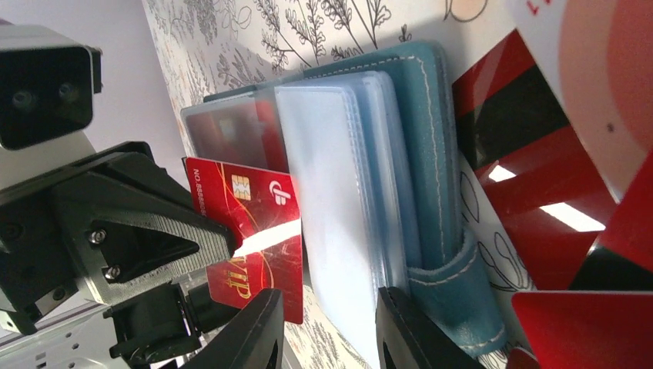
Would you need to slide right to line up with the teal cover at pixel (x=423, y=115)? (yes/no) Yes.
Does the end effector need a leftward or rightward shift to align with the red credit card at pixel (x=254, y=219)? Left.
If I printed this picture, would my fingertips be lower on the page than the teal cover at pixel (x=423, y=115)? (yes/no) Yes.
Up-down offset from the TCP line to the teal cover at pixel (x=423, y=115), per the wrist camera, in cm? 5.6 cm up.
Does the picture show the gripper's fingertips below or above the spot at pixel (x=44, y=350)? Above.
